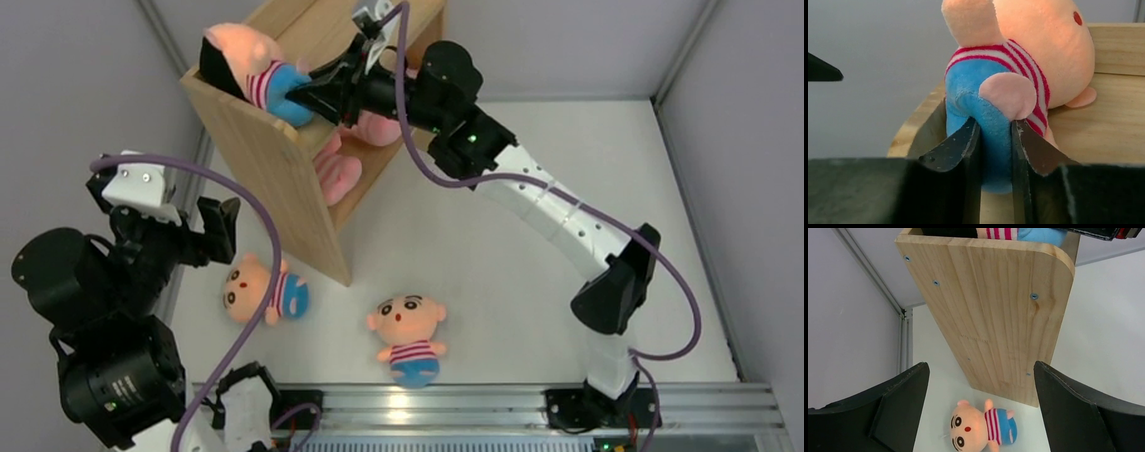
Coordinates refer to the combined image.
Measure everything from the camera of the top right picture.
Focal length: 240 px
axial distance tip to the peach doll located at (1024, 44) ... 40 mm.
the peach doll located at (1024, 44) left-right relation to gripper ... Right.
